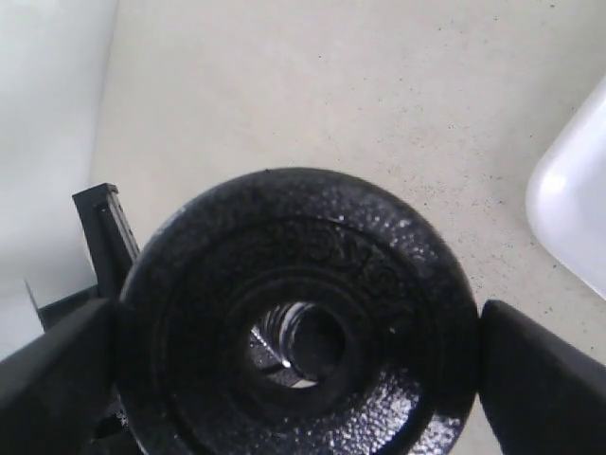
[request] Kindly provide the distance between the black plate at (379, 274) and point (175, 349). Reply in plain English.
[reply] Roughly 4.3 cm.
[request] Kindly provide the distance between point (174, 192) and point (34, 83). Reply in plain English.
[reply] Roughly 30.1 cm.
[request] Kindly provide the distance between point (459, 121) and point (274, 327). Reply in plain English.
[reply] Roughly 20.8 cm.
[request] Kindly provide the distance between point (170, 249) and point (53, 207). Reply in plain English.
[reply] Roughly 79.7 cm.
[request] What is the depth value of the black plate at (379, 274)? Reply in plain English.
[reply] Depth: 9.5 cm.
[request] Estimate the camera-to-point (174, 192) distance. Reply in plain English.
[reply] Looks like 55.6 cm.
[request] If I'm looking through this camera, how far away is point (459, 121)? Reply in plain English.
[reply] About 26.8 cm from the camera.
